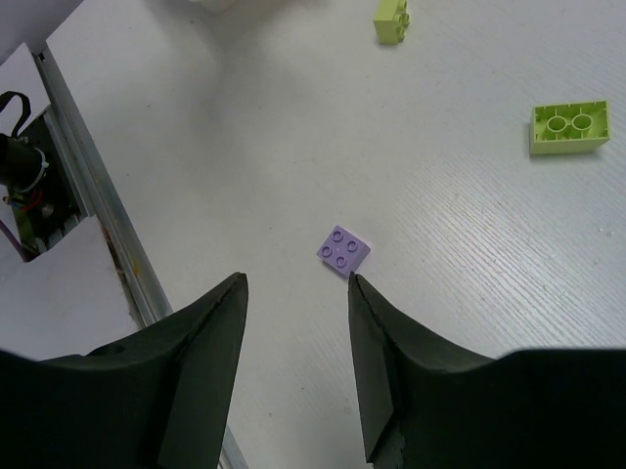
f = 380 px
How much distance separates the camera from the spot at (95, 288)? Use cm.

From the lens, the spot at (95, 288) is about 43.5 centimeters away.

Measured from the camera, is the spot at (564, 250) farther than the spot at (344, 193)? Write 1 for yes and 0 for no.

0

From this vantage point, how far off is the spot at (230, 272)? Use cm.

The distance between the lens and the spot at (230, 272) is 37.8 centimeters.

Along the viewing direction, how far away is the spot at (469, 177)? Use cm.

As far as I can tell, the spot at (469, 177) is 31.7 centimeters from the camera.

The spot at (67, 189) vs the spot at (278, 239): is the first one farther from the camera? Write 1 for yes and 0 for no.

1

